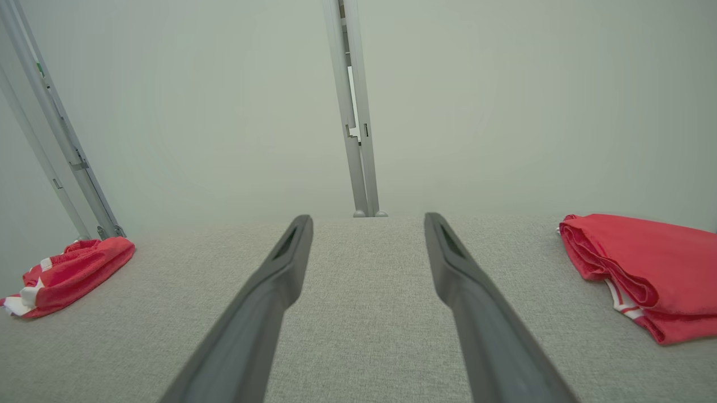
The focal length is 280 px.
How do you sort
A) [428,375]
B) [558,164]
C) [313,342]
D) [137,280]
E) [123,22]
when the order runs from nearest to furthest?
[428,375], [313,342], [137,280], [558,164], [123,22]

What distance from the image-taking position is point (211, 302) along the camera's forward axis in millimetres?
344

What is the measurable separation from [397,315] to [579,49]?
715 mm

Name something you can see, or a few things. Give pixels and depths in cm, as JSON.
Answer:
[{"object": "folded garment", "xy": [646, 263], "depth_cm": 27.0}, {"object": "crumpled garment", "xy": [69, 269], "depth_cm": 40.1}]

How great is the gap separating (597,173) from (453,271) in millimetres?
848

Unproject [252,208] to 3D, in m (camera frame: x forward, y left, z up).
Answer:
(0.958, 0.364, -0.024)

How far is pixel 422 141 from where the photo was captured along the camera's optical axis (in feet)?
2.449

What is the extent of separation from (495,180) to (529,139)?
0.424 feet

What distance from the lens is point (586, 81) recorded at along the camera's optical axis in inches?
24.41

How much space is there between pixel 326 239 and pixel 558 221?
0.363 meters

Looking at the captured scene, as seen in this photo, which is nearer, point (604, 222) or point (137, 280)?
point (604, 222)

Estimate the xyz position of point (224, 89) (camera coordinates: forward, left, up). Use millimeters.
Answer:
(808, 392, 328)

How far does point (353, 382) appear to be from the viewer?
0.233 metres

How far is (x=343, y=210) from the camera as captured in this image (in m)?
0.893

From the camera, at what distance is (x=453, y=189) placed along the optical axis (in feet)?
2.571

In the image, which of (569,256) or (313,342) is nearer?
(313,342)

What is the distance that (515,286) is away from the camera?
0.303 meters

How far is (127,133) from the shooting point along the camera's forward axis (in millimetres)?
933
